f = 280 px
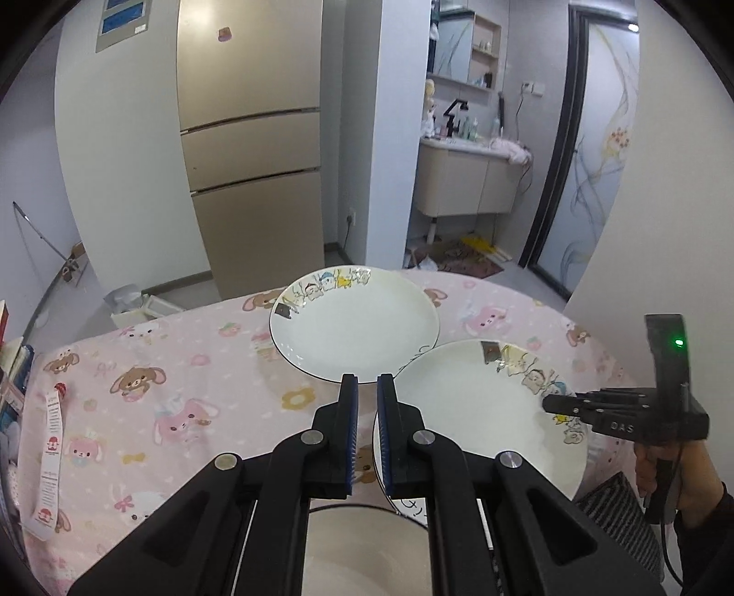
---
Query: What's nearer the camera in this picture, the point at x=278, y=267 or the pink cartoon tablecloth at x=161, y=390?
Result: Closer: the pink cartoon tablecloth at x=161, y=390
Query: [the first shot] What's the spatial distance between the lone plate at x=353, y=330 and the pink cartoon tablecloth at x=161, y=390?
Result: Around 26.0 cm.
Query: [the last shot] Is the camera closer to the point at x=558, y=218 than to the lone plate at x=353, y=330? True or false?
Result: False
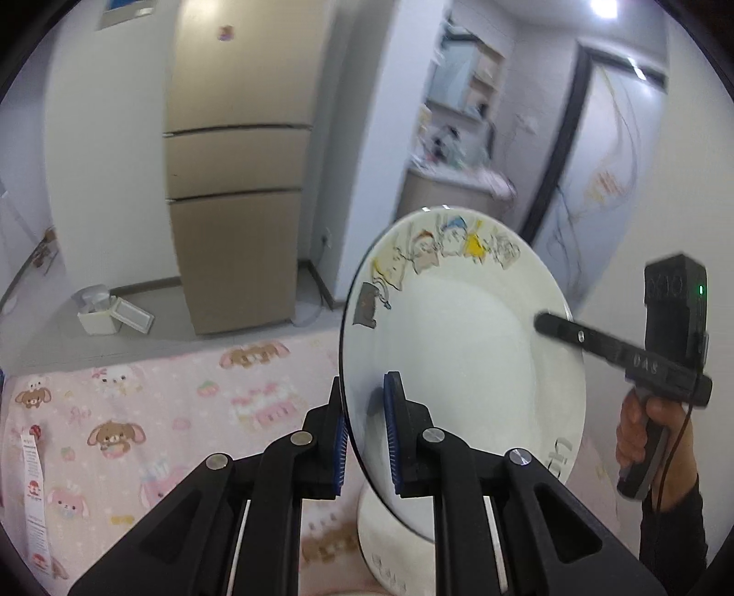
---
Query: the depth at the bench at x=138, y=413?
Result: Roughly 25.4 cm from the viewpoint.
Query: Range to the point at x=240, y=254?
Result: 104.9 cm from the camera.
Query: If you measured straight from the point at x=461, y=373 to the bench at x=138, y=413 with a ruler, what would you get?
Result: That's roughly 37.4 cm.
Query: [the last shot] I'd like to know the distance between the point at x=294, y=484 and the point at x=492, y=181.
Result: It's about 185.8 cm.
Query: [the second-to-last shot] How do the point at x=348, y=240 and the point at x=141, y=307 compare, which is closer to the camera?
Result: The point at x=141, y=307 is closer to the camera.
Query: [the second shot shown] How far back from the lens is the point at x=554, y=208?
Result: 148.2 cm from the camera.
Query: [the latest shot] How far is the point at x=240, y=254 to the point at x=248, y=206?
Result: It's about 21.1 cm.
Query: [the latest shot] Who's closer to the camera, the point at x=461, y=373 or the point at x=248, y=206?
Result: Should be the point at x=461, y=373.
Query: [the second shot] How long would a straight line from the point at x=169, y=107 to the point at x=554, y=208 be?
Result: My estimate is 209.8 cm.
